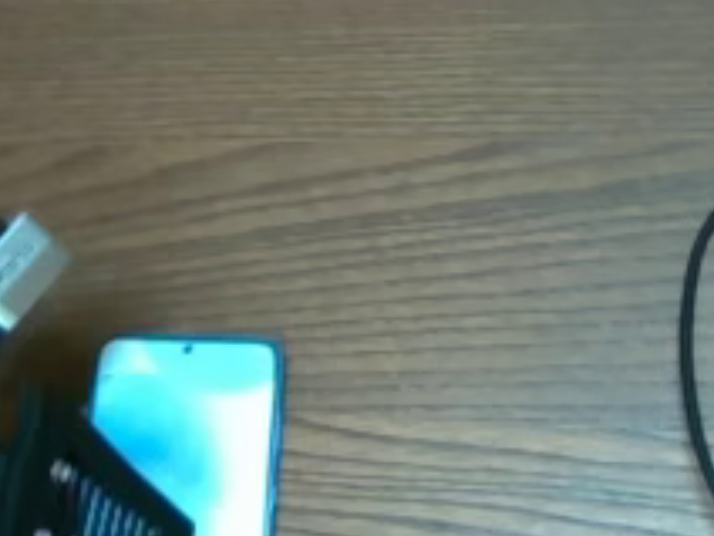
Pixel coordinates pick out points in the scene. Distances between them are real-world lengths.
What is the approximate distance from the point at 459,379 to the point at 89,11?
26.2cm

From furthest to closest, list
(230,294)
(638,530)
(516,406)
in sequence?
1. (230,294)
2. (516,406)
3. (638,530)

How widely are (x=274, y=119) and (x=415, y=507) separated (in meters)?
0.185

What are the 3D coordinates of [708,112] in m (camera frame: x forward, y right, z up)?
(0.444, 0.141, 0.061)

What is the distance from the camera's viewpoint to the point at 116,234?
0.486m

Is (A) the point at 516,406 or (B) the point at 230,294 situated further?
(B) the point at 230,294

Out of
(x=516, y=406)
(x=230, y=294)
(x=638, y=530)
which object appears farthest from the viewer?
(x=230, y=294)

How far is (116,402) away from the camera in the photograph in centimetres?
44.4

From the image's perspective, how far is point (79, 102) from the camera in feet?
1.702

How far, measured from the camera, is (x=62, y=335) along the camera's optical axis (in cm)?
47.3

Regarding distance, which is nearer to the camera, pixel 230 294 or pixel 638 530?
pixel 638 530

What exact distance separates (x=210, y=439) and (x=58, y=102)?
0.622 ft

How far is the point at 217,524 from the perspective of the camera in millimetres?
413

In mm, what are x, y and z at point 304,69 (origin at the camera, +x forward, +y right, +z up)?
(497, -23, 87)

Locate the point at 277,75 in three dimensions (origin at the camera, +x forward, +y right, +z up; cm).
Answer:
(49.9, -3.5, 8.4)

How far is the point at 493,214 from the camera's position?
1.471 feet

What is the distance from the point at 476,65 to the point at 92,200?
0.179 meters

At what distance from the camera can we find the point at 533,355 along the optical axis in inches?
16.55

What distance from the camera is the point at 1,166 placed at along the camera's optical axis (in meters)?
0.515

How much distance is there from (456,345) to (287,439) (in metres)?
0.076

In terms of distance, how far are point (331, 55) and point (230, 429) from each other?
17.5 centimetres

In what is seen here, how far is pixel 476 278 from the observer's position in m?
0.439
